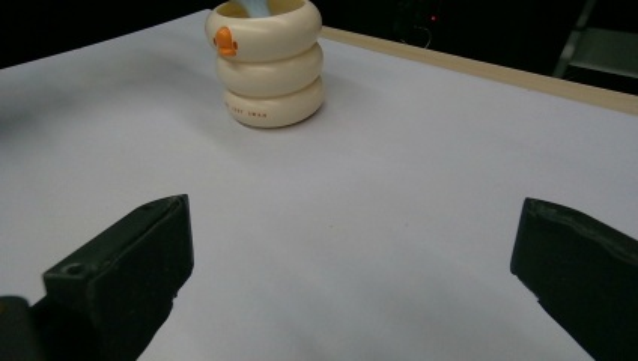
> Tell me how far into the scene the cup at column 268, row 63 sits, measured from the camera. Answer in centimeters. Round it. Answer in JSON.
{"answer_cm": 27}
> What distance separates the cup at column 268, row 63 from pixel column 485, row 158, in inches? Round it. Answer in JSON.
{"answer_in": 8}
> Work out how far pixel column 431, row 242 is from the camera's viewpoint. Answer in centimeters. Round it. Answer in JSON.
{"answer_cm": 21}
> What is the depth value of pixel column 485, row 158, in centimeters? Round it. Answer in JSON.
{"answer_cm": 27}
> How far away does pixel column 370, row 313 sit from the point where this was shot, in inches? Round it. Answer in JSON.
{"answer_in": 7}
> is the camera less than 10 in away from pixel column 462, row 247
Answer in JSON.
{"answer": true}
